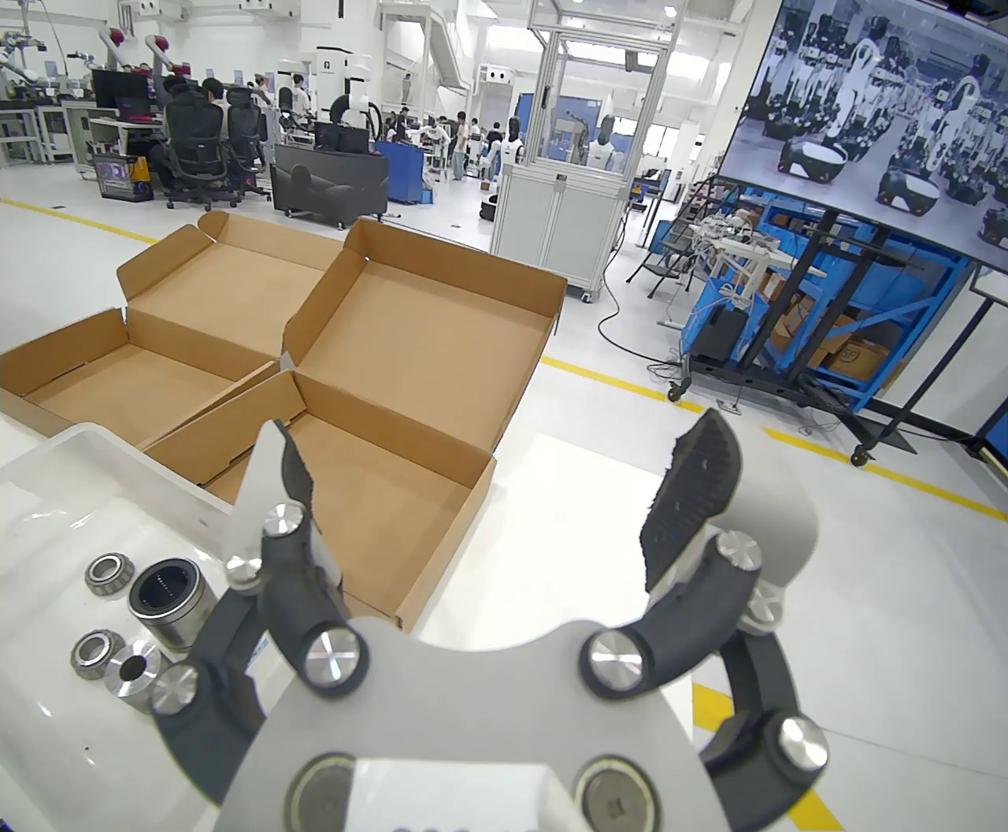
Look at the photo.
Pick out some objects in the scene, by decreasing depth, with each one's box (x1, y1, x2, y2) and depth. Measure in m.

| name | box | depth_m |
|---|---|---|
| blue storage cabinet | [375, 142, 424, 204] | 4.369 |
| black office chair | [625, 219, 695, 299] | 3.841 |
| black office chair | [226, 87, 272, 202] | 3.553 |
| black office chair | [165, 91, 238, 211] | 3.155 |
| large flat screen monitor | [92, 69, 149, 109] | 2.875 |
| white machine cabinet | [490, 0, 686, 302] | 2.870 |
| open brown cardboard box | [0, 211, 342, 448] | 0.586 |
| open brown cardboard box | [148, 220, 565, 629] | 0.508 |
| small metal ring bearing | [84, 552, 135, 596] | 0.331 |
| large metal cylindrical bearing | [128, 559, 216, 652] | 0.295 |
| large metal cylindrical bearing | [104, 639, 172, 714] | 0.242 |

